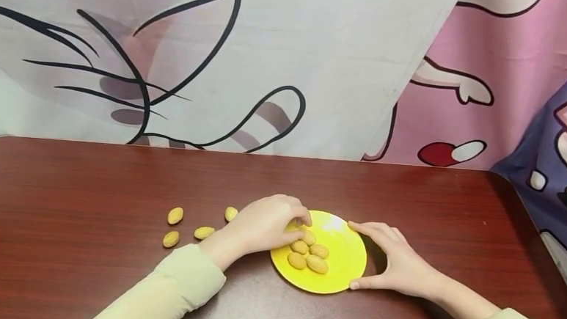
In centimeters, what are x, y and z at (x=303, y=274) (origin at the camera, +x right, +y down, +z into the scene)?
(2.9, 18.9, 49.4)

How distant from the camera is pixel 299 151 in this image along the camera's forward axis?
26.36 inches

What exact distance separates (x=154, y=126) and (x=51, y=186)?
20.8cm

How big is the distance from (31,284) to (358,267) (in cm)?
46.6

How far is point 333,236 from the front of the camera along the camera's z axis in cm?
53.4

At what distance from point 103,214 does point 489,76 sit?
24.74 inches

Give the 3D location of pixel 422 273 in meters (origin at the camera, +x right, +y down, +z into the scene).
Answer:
(0.185, 0.170, 0.463)

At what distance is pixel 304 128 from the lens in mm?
614

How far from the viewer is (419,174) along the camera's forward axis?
0.708 m

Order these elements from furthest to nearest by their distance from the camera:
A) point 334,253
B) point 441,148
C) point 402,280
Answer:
point 441,148 > point 334,253 > point 402,280

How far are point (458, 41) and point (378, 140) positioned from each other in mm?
204

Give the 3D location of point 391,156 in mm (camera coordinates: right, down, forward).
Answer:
(205, -4, 685)

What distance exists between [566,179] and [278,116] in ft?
1.438

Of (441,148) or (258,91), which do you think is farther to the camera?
(441,148)

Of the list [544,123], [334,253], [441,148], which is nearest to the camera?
[334,253]

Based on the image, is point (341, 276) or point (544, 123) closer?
point (341, 276)

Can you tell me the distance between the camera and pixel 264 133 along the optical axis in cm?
62.1

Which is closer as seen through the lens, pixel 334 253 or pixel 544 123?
pixel 334 253

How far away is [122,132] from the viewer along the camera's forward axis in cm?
59.8

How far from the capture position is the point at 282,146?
657 mm

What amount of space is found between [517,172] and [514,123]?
14.5 cm

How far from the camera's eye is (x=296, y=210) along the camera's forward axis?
47.4 centimetres

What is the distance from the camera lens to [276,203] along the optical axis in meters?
0.464
